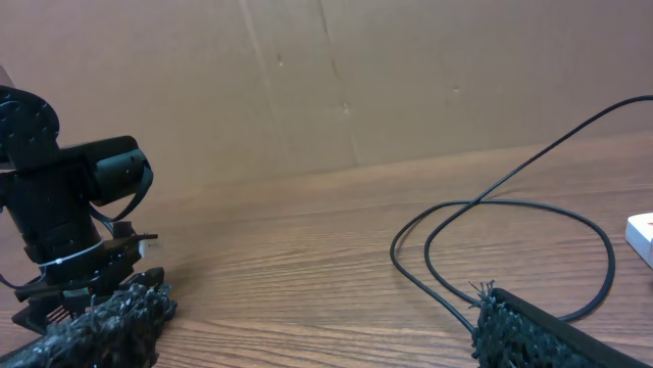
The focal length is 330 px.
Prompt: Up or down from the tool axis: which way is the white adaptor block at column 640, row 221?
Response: down

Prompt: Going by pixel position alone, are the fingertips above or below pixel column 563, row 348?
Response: above

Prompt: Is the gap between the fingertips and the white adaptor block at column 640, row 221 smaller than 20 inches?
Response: yes

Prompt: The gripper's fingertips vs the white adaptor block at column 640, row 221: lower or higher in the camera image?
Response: lower

